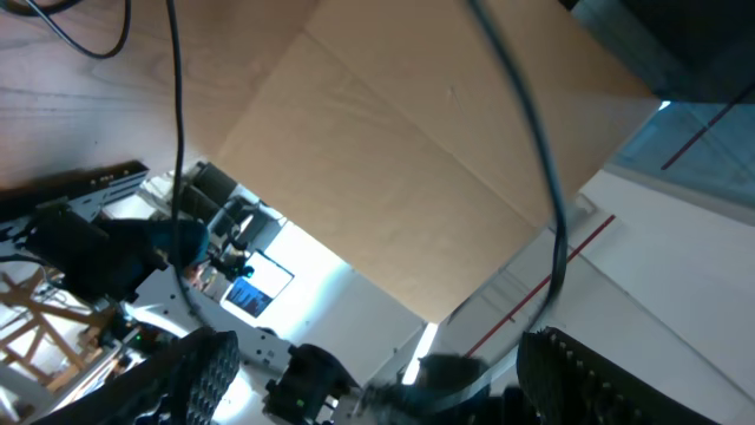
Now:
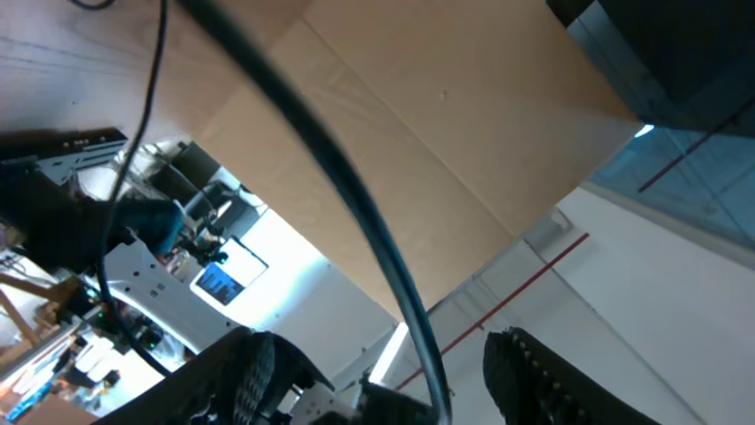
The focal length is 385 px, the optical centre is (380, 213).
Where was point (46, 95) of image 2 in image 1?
[71, 138]
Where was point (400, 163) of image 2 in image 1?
[414, 165]
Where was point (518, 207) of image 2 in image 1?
[537, 197]
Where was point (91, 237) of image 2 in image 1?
[123, 269]
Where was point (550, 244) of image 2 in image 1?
[575, 230]
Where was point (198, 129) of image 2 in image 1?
[214, 150]
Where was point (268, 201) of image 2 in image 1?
[286, 213]
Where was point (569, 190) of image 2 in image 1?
[590, 175]
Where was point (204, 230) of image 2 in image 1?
[229, 246]
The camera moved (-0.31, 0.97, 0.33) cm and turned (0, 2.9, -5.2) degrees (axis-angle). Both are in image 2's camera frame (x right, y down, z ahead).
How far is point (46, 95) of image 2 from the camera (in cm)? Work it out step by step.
Match in image 1: (71, 138)
Lens distortion: small
Corrected for the turn = (71, 138) rotated by (0, -2.9, 5.2) degrees = (46, 105)
Parallax in y = 105 - 95 = 10 px
Pixels from centre = 105 - 213 = -108 px
Depth = (focal length * move down - pixels from centre * move ahead) / parallax = (385 * 0.97 - (-108) * 0.33) / 10 = (373.45 - (-35.64)) / 10 = 409.09 / 10 = 40.9 cm
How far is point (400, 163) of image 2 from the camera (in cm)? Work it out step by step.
Match in image 1: (414, 165)
Lens distortion: small
Corrected for the turn = (414, 165) rotated by (0, -2.9, 5.2) degrees = (399, 168)
Parallax in y = 168 - 163 = 5 px, too small to triangulate
Depth: about 96.3 cm
